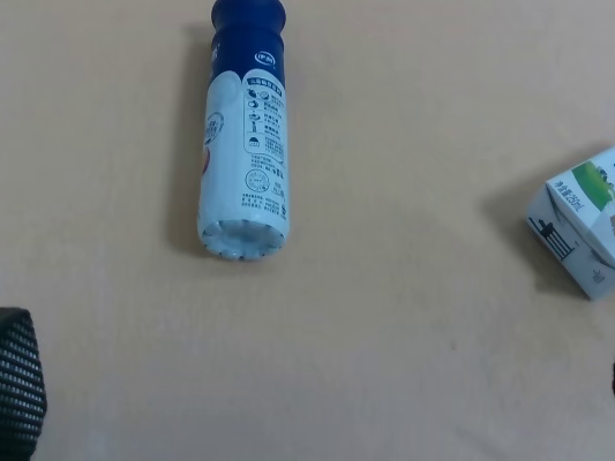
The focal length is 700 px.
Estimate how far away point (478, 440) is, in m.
0.349
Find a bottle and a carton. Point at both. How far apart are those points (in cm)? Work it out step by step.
Bottle: pixel (244, 196), depth: about 36.0 cm
Carton: pixel (602, 213), depth: about 37.6 cm
Offset across the image: about 18.9 cm
Depth offset = 37.6 - 36.0 = 1.6 cm
Straight-line distance = sqrt(offset across the image^2 + depth offset^2) = sqrt(18.9^2 + 1.6^2) = 19.0 cm
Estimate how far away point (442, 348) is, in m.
0.374
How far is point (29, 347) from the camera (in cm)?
11.8
